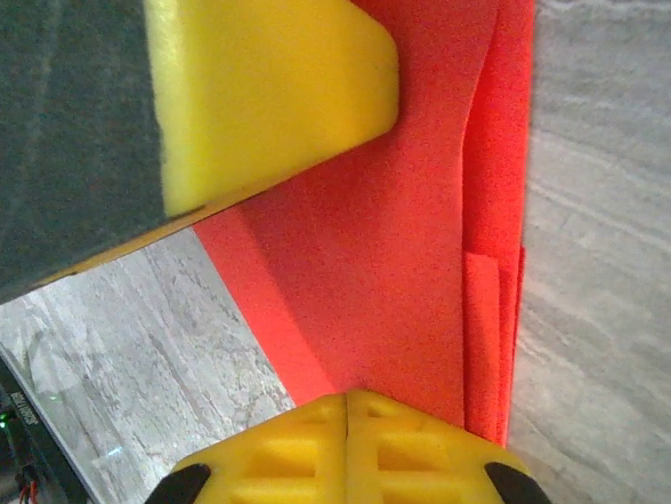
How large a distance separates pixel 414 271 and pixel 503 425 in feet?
0.095

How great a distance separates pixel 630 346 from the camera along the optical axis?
5.8 cm

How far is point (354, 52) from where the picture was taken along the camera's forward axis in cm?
6.1

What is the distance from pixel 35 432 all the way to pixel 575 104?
1.245ft

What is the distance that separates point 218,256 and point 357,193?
5.3cm

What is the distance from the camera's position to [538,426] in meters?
0.069

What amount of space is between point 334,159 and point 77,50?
0.047 m

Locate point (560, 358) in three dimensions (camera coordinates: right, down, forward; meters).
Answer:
(0.033, 0.016, 0.065)

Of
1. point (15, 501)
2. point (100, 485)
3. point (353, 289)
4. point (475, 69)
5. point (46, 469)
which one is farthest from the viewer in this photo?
point (15, 501)

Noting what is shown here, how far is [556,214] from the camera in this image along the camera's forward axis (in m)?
0.061

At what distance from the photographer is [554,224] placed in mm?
62

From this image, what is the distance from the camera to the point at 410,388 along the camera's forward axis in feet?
0.268

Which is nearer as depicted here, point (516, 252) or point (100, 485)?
point (516, 252)

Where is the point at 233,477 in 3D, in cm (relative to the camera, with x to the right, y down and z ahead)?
(-1.4, 3.1, 6.2)

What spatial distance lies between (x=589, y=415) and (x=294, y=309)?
6.1 centimetres

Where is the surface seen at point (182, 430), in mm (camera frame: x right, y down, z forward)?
(-55, 63, 160)

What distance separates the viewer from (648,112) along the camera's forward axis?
0.171 ft

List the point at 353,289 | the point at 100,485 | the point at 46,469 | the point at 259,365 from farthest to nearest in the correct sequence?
the point at 46,469 > the point at 100,485 > the point at 259,365 > the point at 353,289

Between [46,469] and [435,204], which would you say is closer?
[435,204]

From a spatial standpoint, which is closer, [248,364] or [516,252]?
[516,252]

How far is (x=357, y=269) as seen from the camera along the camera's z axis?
0.086 metres

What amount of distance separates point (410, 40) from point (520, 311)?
1.78 inches

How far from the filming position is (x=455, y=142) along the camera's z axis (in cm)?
6.7
